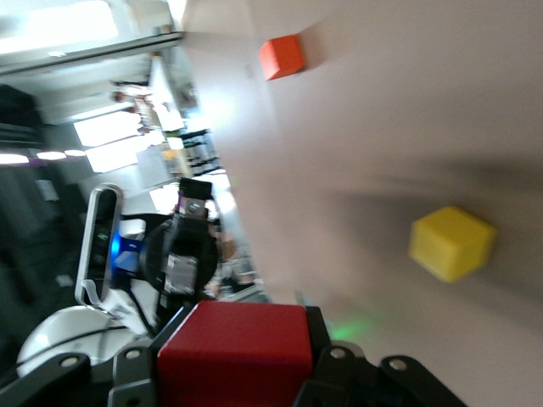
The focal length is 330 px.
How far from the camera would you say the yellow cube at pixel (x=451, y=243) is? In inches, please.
11.8in.
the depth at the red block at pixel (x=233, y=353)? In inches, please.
4.3in.
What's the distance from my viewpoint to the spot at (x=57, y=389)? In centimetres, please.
9.6cm.
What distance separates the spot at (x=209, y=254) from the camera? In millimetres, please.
339mm.
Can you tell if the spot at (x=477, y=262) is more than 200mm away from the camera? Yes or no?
Yes.
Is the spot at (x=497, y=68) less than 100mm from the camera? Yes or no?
No.
